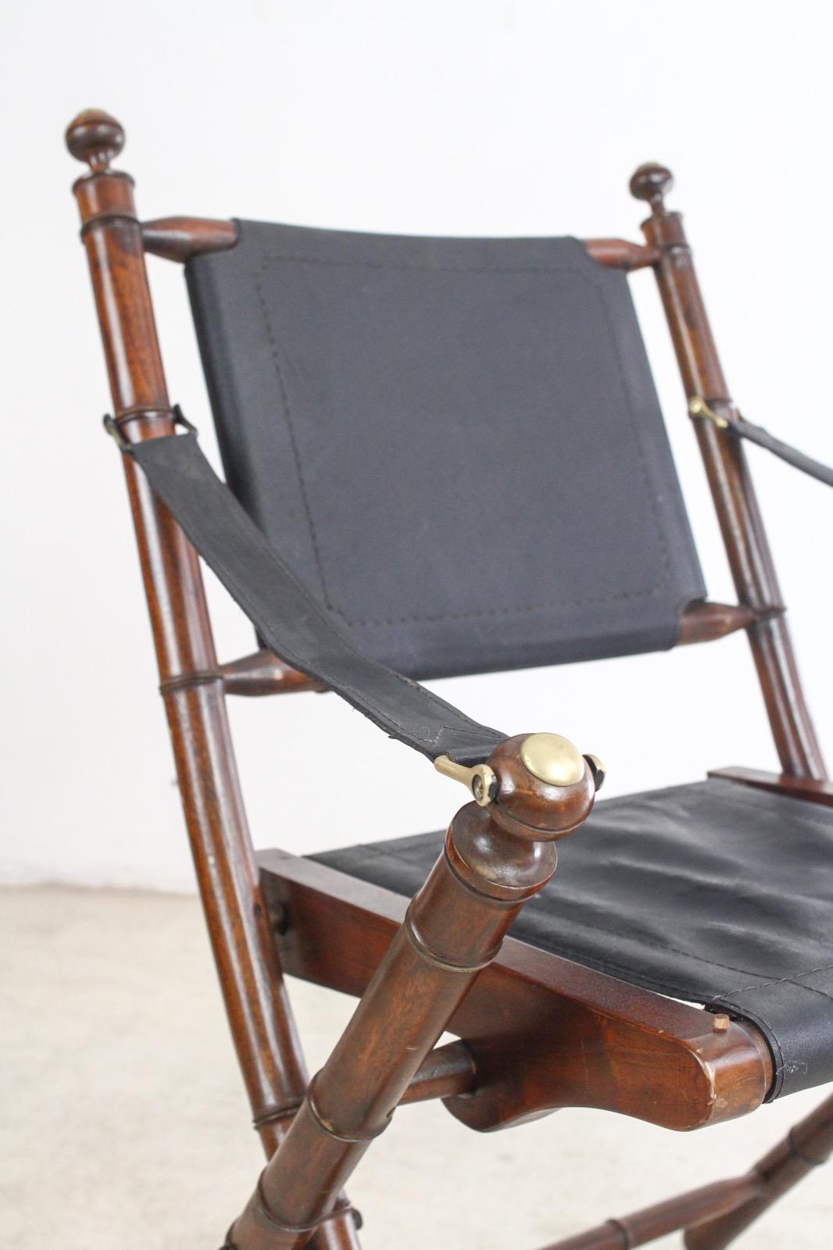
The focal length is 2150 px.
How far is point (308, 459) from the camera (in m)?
1.513
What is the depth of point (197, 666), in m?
1.397
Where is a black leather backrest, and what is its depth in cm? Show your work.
Pixel: (451, 443)
Endpoints: (206, 255), (676, 626)
Size in the image = √((676 − 206)² + (626 − 255)²) = 599 px
True size ≈ 44.1 cm
Depth = focal length × true size ÷ size in the image = 2150 × 44.1 ÷ 599 = 158.3 cm
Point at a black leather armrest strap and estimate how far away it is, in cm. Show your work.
Pixel: (297, 609)
Endpoints: (128, 444), (473, 762)
Size in the image = √((473 − 128)² + (762 − 444)²) = 469 px
True size ≈ 26.7 cm
Depth = focal length × true size ÷ size in the image = 2150 × 26.7 ÷ 469 = 122.4 cm
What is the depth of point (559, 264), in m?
1.689
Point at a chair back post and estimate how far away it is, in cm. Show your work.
Pixel: (731, 480)
Endpoints: (645, 166), (806, 775)
Size in the image = √((806 − 645)² + (775 − 166)²) = 630 px
True size ≈ 49.5 cm
Depth = focal length × true size ÷ size in the image = 2150 × 49.5 ÷ 630 = 168.9 cm
